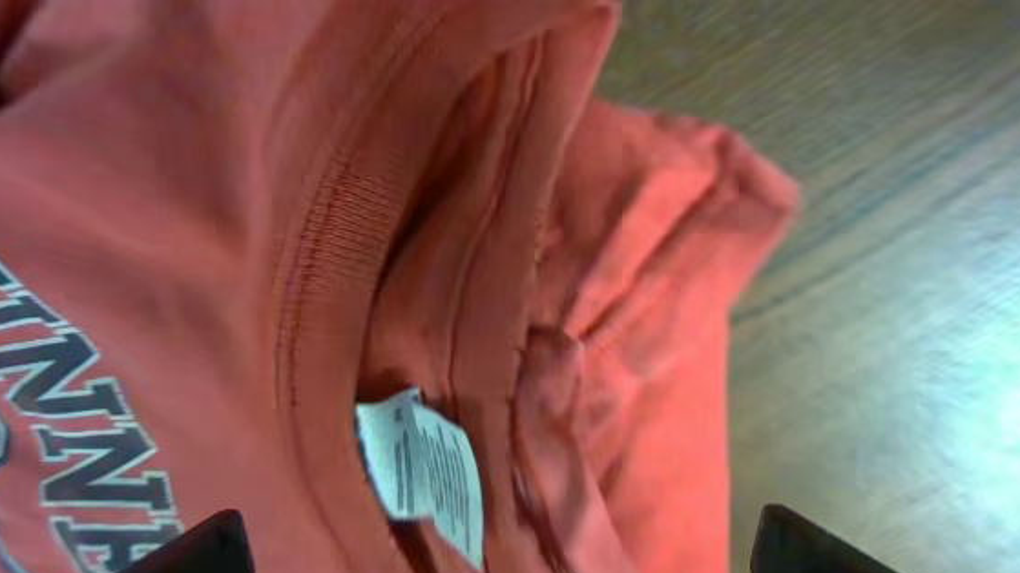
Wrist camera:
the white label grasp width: 3.3 cm
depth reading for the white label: 18.6 cm
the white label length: 4.8 cm
